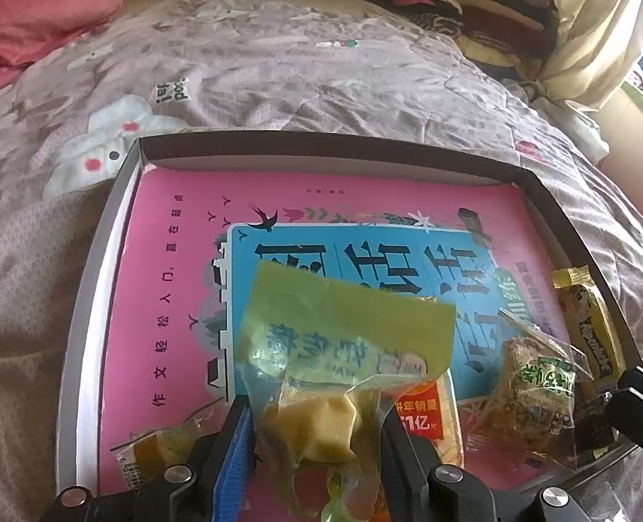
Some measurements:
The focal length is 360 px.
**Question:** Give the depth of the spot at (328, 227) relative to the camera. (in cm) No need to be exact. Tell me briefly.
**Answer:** The range from the camera to the spot at (328, 227) is 21 centimeters.

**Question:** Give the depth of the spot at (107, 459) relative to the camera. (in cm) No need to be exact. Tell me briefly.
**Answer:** The range from the camera to the spot at (107, 459) is 11 centimeters.

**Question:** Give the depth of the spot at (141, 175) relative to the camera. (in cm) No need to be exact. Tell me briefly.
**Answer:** The range from the camera to the spot at (141, 175) is 20 centimeters.

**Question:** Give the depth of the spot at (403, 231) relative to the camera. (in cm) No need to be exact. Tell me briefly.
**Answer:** The range from the camera to the spot at (403, 231) is 22 centimeters.

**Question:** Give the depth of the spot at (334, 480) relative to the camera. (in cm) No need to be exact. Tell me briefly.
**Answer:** The range from the camera to the spot at (334, 480) is 9 centimeters.

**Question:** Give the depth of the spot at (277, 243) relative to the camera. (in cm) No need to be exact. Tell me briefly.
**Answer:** The range from the camera to the spot at (277, 243) is 20 centimeters.

